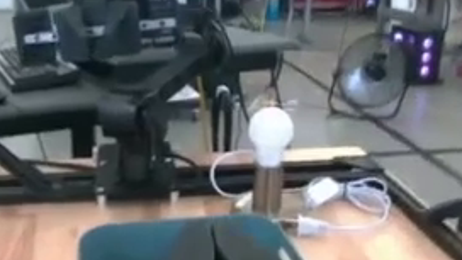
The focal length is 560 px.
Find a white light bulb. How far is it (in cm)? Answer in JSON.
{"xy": [269, 123], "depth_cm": 68.9}
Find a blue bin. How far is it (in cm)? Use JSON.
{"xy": [121, 248], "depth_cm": 55.8}
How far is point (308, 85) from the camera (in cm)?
426.9
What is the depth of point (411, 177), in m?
2.817
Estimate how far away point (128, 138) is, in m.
0.808
